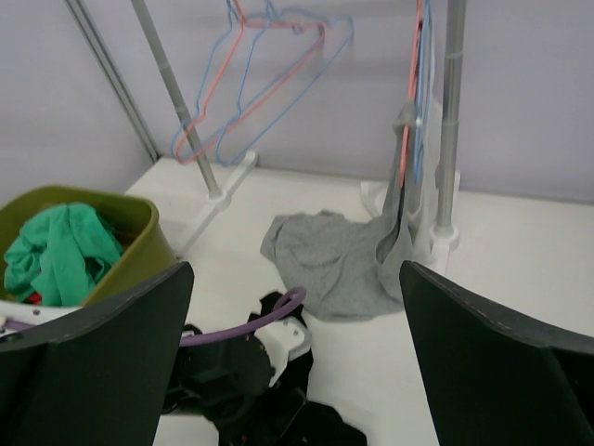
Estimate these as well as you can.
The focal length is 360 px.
Prompt: Check if the point at (x=230, y=413) is closer to camera than the point at (x=135, y=214).
Options: Yes | No
Response: Yes

Prompt: How distant is the point at (x=238, y=155) from the point at (x=135, y=214)?
Options: 375 mm | 662 mm | 1169 mm | 213 mm
Response: 375 mm

Prompt: Does the point at (x=568, y=142) lie farther from the camera than the point at (x=434, y=157)?
Options: No | Yes
Response: Yes

Prompt: Measured from the camera, is the point at (x=355, y=415) farther than the point at (x=90, y=155)?
Options: No | Yes
Response: No

Prompt: Is the point at (x=238, y=155) more than 2000 mm from where the picture was taken?
Options: No | Yes
Response: No

Prompt: dist the point at (x=434, y=157) to the point at (x=355, y=415)?
Options: 283 mm | 396 mm | 555 mm
Response: 396 mm

